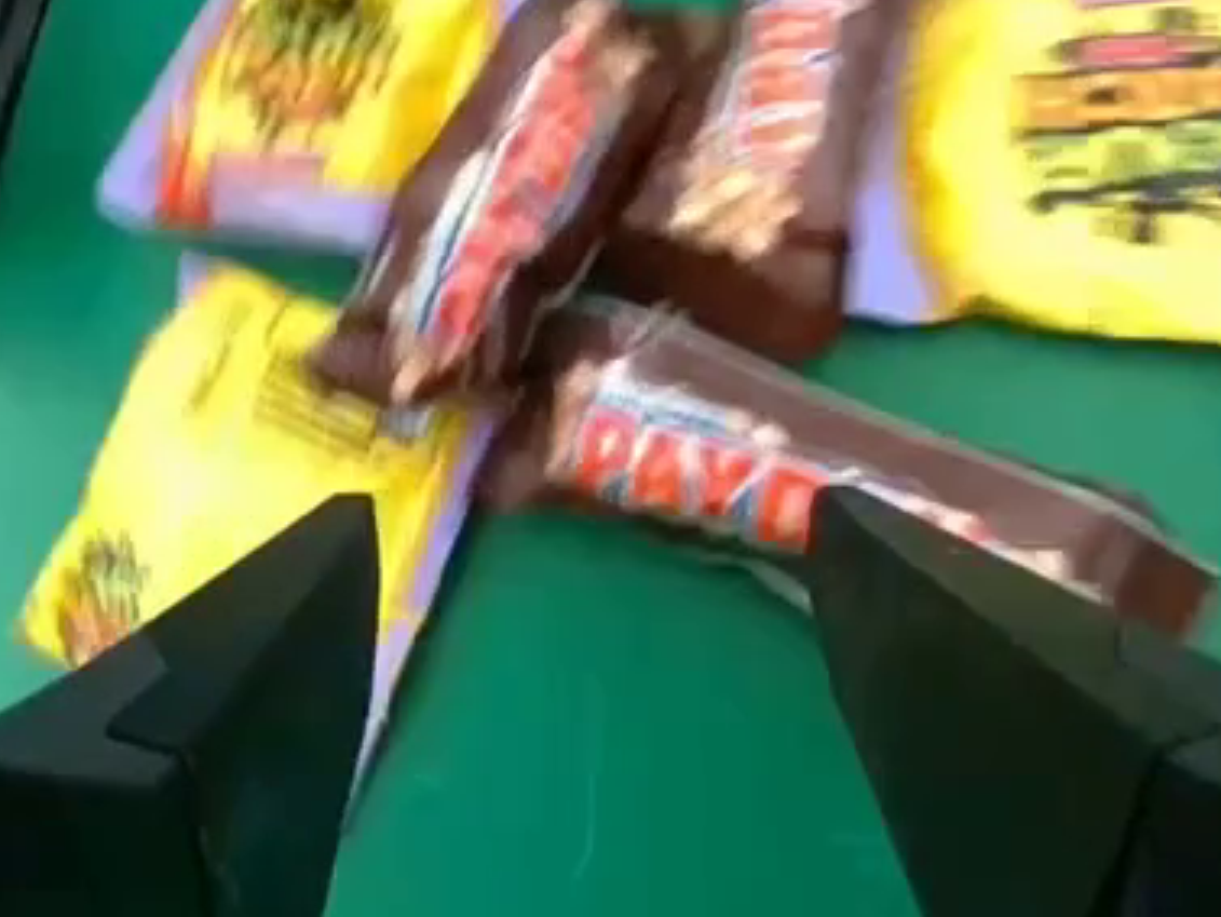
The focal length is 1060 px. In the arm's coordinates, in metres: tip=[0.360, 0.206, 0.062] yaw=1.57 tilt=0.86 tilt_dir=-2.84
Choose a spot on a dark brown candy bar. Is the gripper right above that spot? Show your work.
Dark brown candy bar: at (675, 432)
Where the gripper would land: (686, 655)
Offset right in the image ≈ 0.006 m
Offset up in the image ≈ 0.025 m
Image right, in the arm's axes = (cos(yaw), sin(yaw)) = (cos(1.57), sin(1.57)) = (0.001, 1.000)
Image up, in the arm's axes = (-sin(yaw), cos(yaw)) = (-1.000, 0.001)
Move = offset right · image right + offset up · image up = 0.006 · (0.001, 1.000) + 0.025 · (-1.000, 0.001) = (-0.025, 0.006) m
Goal = tip + move = (0.360, 0.206) + (-0.025, 0.006) = (0.335, 0.212) m
Length of the move = √((-0.025)² + 0.006²) = 0.026 m
Lined up (within 0.02 m)? 0.026 ≥ 0.02, so no
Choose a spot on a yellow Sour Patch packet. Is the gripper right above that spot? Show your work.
Yellow Sour Patch packet: at (1164, 108)
Where the gripper would land: (686, 655)
Offset right in the image ≈ 0.083 m
Offset up in the image ≈ 0.078 m
Image right, in the arm's axes = (cos(yaw), sin(yaw)) = (cos(1.57), sin(1.57)) = (0.001, 1.000)
Image up, in the arm's axes = (-sin(yaw), cos(yaw)) = (-1.000, 0.001)
Move = offset right · image right + offset up · image up = 0.083 · (0.001, 1.000) + 0.078 · (-1.000, 0.001) = (-0.078, 0.083) m
Goal = tip + move = (0.360, 0.206) + (-0.078, 0.083) = (0.282, 0.289) m
Length of the move = √((-0.078)² + 0.083²) = 0.114 m
Lined up (within 0.02 m)? 0.114 ≥ 0.02, so no
